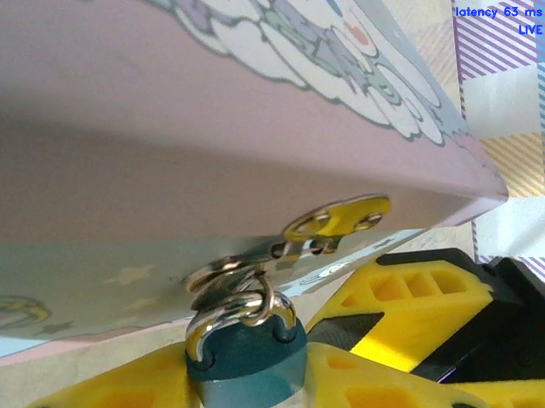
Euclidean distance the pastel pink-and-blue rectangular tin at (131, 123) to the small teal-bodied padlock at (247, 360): 6 centimetres
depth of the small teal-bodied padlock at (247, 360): 8 centimetres
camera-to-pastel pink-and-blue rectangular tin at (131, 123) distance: 3 centimetres
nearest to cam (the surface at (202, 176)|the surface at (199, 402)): The surface at (202, 176)
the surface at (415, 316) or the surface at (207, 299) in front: The surface at (207, 299)
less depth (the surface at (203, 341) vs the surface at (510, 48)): The surface at (203, 341)
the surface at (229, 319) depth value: 7 centimetres
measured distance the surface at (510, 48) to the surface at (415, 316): 55 centimetres
